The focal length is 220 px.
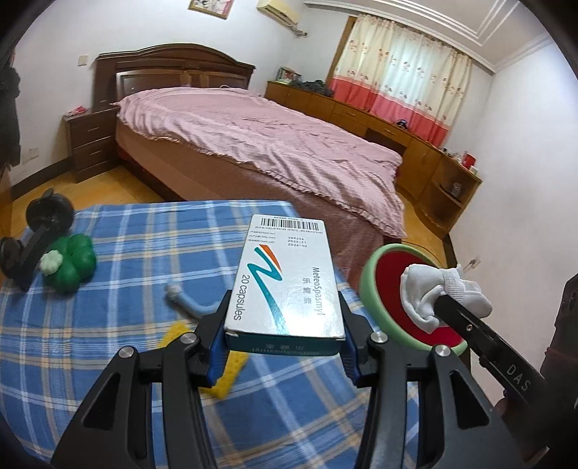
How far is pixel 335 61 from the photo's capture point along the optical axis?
8.293 feet

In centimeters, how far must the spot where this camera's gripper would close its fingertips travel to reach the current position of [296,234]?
3.8

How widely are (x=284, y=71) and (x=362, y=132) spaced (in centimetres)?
168.8

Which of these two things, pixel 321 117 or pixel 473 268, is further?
pixel 321 117

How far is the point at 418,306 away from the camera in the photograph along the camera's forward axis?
151 mm

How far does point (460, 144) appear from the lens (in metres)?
2.15

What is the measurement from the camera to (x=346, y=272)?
78.0 centimetres

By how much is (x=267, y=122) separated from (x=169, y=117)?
0.67m

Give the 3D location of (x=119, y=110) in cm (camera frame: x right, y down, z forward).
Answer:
(-123.7, -95.2, 108.2)

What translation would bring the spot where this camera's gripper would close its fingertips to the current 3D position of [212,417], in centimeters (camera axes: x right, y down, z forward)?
(-6.7, 12.9, 1.5)

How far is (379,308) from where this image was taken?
0.28 meters

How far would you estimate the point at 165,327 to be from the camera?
199 mm

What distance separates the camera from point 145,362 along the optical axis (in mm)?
62

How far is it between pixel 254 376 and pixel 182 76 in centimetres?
245.2

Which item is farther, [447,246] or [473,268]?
[447,246]

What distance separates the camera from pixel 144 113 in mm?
1062

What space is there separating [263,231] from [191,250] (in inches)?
7.92

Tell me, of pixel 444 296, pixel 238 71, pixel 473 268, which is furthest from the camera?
pixel 238 71

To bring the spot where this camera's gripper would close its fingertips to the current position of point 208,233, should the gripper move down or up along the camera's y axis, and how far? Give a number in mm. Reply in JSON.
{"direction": "up", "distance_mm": 42}

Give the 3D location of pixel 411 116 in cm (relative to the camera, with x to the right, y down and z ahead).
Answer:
(175.0, -171.9, 240.3)

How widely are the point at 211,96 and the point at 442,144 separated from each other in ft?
9.77

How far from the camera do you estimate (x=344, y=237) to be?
751 mm

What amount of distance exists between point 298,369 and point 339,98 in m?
3.36

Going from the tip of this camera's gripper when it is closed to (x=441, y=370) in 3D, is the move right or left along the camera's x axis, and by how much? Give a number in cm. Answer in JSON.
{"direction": "right", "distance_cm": 5.4}

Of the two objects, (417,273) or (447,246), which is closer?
(417,273)

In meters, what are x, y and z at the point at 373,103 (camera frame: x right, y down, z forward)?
(1.246, -1.944, 2.575)

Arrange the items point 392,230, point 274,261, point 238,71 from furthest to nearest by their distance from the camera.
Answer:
point 238,71 → point 392,230 → point 274,261
